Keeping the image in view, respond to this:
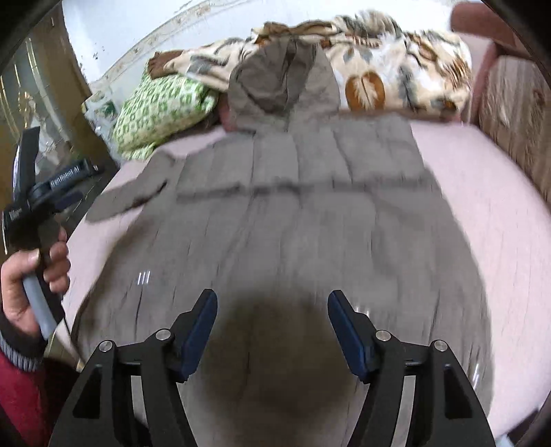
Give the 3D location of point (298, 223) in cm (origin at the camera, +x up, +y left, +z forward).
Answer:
(1.6, -2.9, 24.0)

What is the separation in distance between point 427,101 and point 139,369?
669mm

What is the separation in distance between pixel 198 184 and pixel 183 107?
1.228 ft

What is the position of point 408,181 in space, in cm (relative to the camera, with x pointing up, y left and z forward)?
(7.3, -18.0, 23.2)

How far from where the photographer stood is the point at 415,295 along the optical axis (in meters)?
0.146

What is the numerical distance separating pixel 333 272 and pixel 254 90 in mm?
474

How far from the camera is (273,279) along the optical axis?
7.76 inches

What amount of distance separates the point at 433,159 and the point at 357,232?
10.99 inches

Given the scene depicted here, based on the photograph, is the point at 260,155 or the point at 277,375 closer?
the point at 277,375

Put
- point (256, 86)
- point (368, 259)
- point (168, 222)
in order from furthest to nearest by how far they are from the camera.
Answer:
point (256, 86) → point (168, 222) → point (368, 259)

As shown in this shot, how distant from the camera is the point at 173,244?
267 mm

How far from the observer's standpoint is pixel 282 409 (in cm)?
12.0

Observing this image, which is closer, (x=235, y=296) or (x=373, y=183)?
(x=235, y=296)

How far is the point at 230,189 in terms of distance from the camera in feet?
1.014

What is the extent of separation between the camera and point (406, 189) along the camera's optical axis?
0.228m

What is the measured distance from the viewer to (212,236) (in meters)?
0.259

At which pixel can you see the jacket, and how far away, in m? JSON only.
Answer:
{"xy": [293, 206], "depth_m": 0.261}

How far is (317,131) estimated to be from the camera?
1.171 ft
